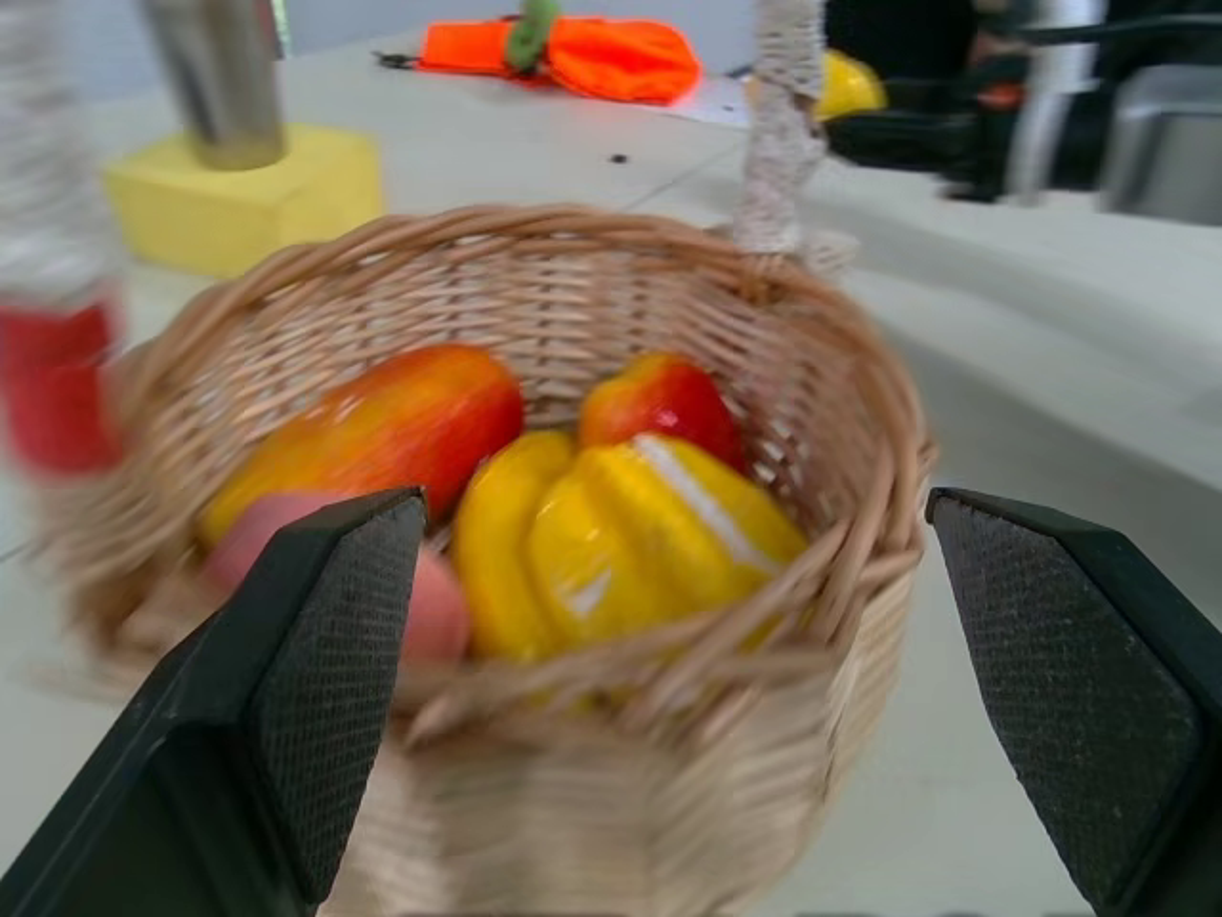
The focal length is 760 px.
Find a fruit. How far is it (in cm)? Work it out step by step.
Position in the image: (663, 392)
Edge pixels: (591, 394), (731, 417)
Apparent span = sqrt((731 - 591)^2 + (417 - 394)^2) = 142 px
True span: about 4.6 cm
Distance = focal length * true span / apparent span = 760 * 4.6 / 142 = 24.6 cm
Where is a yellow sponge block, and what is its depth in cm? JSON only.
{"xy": [193, 218], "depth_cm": 37.7}
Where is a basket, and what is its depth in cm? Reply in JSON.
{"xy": [663, 801], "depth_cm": 12.7}
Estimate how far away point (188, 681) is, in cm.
6.1
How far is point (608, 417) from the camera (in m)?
0.236
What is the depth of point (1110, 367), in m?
0.375
